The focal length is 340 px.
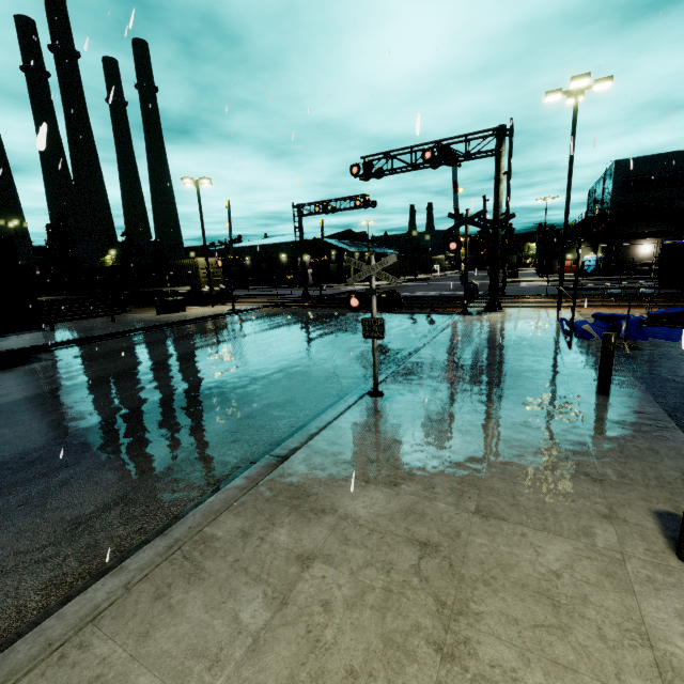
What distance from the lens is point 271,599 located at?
9.20 ft

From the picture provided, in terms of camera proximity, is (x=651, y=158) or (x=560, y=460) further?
(x=651, y=158)

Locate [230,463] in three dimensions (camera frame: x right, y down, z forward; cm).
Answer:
(-174, 189, 534)

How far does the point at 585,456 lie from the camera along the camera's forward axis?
15.0ft

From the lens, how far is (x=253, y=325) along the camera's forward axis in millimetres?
19297

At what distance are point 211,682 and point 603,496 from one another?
162 inches

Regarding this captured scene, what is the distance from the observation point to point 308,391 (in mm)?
8312

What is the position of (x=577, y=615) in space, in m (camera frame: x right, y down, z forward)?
(1.76, 2.04, 2.55)

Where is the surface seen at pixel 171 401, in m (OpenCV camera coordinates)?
(-4.06, 1.41, 8.14)

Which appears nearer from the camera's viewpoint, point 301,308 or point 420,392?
point 420,392

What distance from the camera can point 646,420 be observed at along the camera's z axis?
17.9ft

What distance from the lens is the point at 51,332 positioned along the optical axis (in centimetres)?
1852

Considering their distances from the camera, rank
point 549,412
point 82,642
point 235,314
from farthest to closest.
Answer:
point 235,314 → point 549,412 → point 82,642

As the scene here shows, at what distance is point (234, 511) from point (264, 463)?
936 mm

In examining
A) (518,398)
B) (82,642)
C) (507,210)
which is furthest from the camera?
(507,210)

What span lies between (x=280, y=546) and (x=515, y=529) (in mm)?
2327

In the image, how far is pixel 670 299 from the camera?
1747 centimetres

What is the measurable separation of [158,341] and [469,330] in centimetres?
1375

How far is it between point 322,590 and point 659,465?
443 cm

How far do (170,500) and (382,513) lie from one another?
2.83 metres

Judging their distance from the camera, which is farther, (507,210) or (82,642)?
(507,210)

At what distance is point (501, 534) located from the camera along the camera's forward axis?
334cm

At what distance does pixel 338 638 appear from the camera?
248cm
